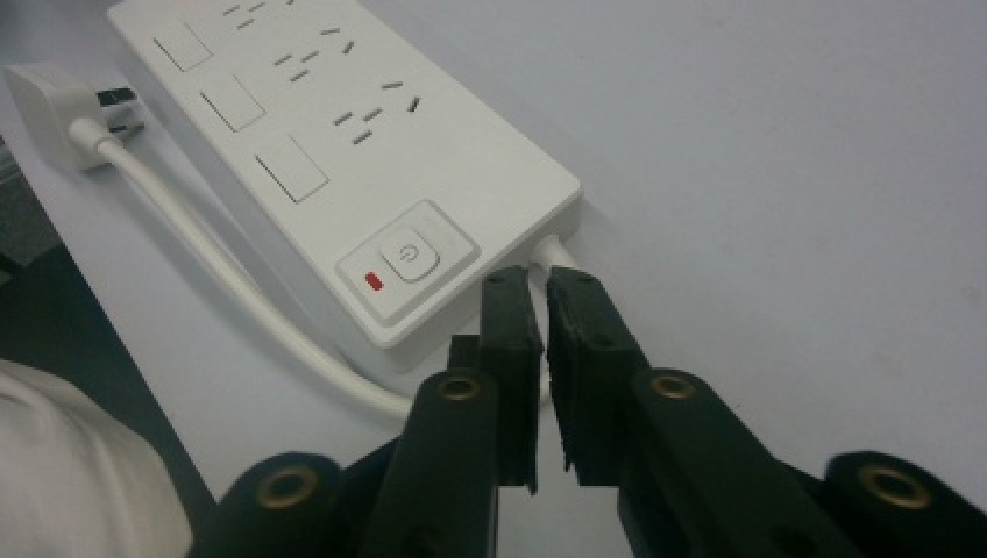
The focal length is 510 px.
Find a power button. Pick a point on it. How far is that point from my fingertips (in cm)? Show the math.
Where the fingertips would meet: at (532, 317), depth: about 11.2 cm
Power button: at (408, 254), depth: about 15.6 cm
Ahead = object depth - fingertip depth = 15.6 - 11.2 = 4.4 cm
Right of the fingertips: about -3.5 cm
Down from the fingertips: about -1.6 cm
Total distance = sqrt(ahead^2 + right^2 + down^2) = sqrt(4.4^2 + (-3.5)^2 + (-1.6)^2) = 5.8 cm
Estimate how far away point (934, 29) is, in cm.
22.1
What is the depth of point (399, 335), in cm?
14.8
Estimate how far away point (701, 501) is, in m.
0.053
